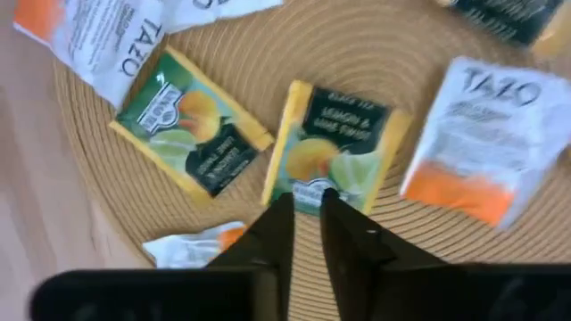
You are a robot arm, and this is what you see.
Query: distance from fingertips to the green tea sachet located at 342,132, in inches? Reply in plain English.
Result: It measures 2.6 inches.
